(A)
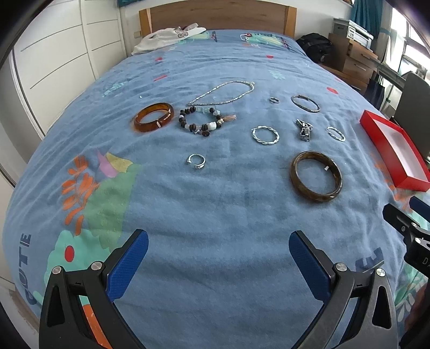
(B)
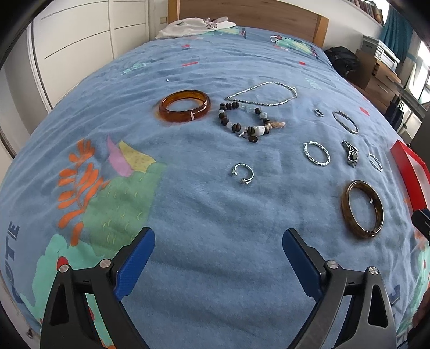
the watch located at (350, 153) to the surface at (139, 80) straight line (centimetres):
42.3
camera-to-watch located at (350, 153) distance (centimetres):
18.7
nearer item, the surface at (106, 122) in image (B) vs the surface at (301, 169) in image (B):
surface at (301, 169) in image (B)
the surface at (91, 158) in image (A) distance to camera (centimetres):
21.7
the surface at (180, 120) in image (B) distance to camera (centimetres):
20.1
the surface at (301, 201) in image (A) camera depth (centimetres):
17.0
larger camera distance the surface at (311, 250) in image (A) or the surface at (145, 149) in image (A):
surface at (145, 149) in image (A)
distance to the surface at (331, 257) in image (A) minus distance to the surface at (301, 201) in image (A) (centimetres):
-4.0
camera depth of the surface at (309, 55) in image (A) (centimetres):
103.1
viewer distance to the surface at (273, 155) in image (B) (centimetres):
17.8
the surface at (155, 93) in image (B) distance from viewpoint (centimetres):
24.1
